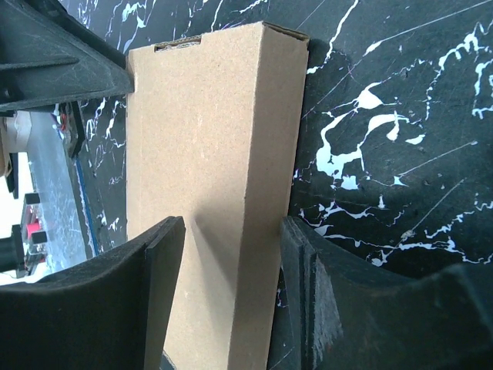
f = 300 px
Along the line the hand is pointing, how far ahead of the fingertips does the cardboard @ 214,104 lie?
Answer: Approximately 35 millimeters.
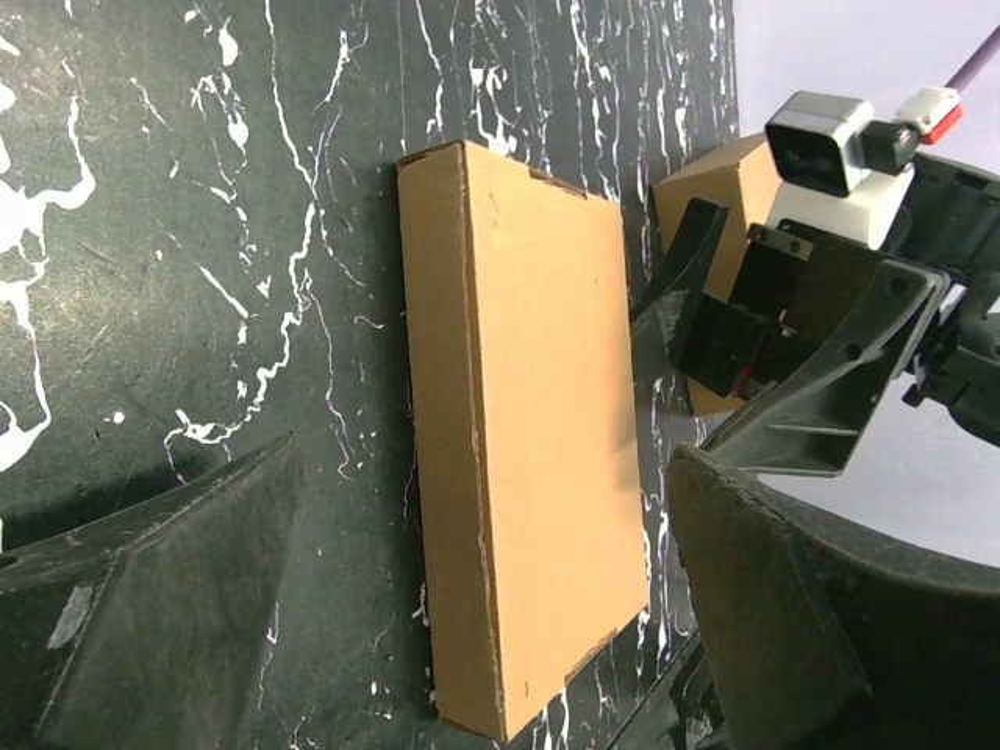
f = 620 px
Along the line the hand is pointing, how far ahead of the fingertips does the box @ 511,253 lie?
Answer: Approximately 91 millimeters.
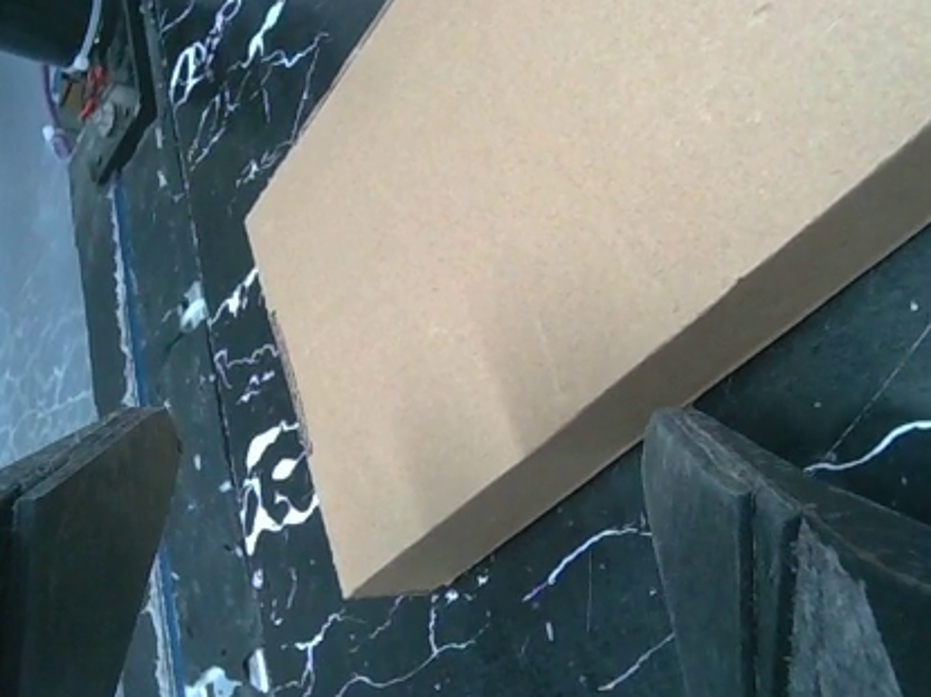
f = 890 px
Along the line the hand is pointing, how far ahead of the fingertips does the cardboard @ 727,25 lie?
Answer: Approximately 59 millimeters.
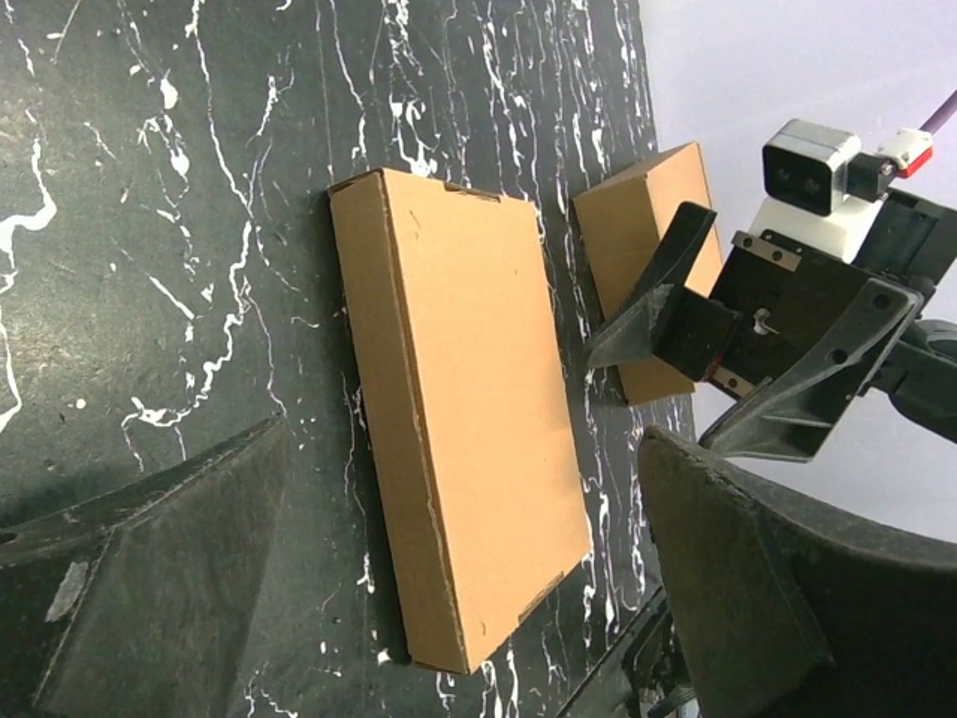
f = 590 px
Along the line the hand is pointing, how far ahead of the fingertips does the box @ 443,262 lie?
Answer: Approximately 109 millimeters.
